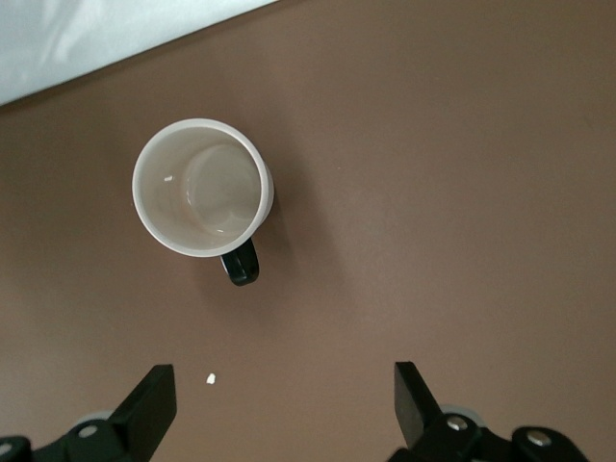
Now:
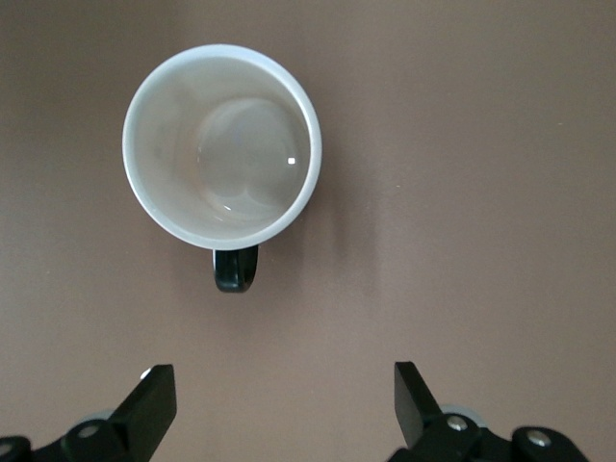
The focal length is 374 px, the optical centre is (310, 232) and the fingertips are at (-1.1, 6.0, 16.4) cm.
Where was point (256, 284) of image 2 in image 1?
[263, 276]
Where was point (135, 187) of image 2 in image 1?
[154, 233]
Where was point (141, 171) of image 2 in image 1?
[154, 222]
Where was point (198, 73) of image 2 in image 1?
[169, 145]
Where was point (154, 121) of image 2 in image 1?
[151, 186]
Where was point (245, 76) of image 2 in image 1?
[200, 135]
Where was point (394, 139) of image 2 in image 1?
[322, 135]
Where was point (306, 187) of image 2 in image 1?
[264, 191]
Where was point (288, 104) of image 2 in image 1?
[237, 141]
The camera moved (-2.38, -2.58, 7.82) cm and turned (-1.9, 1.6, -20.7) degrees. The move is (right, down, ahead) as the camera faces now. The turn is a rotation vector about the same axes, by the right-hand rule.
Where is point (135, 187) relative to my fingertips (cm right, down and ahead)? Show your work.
Same point in image 1: (154, 233)
Lens distortion: small
Corrected for the turn = (154, 233) rotated by (1.9, -1.6, 20.7) degrees = (153, 163)
Disparity in y = 163 - 187 = -24 px
Pixels from centre = 163 - 232 = -69 px
Depth = (focal length × move down - pixels from centre × move ahead) / disparity = (374 × (-2.58) - (-69) × 7.82) / (-24) = (-964.92 - (-539.58)) / (-24) = -425.34 / (-24) = 17.7 cm
Right of the camera = (x - centre x) × depth / focal length = (135 - 310) × 17.7 / 374 = -8.3 cm
Down from the camera = (y - centre y) × depth / focal length = (187 - 232) × 17.7 / 374 = -2.1 cm
From the fingertips = (right, down, depth) - fingertips = (-8.3, -2.1, 17.7) - (-1.1, 6.0, 16.4) = (-7.2, -8.1, 1.3) cm
Would closing now pinch that exact spot? no
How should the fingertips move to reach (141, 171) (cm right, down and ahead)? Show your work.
Same point in image 1: (154, 222)
Lens distortion: small
Corrected for the turn = (154, 222) rotated by (1.9, -1.6, 20.7) degrees = (157, 152)
Disparity in y = 152 - 171 = -19 px
Pixels from centre = 152 - 232 = -80 px
Depth = (focal length × move down - pixels from centre × move ahead) / disparity = (374 × (-2.58) - (-80) × 7.82) / (-19) = (-964.92 - (-625.6)) / (-19) = -339.32 / (-19) = 17.9 cm
Right of the camera = (x - centre x) × depth / focal length = (141 - 310) × 17.9 / 374 = -8.1 cm
Down from the camera = (y - centre y) × depth / focal length = (171 - 232) × 17.9 / 374 = -2.9 cm
From the fingertips = (right, down, depth) - fingertips = (-8.1, -2.9, 17.9) - (-1.1, 6.0, 16.4) = (-7.0, -8.9, 1.5) cm
Would closing now pinch that exact spot? no
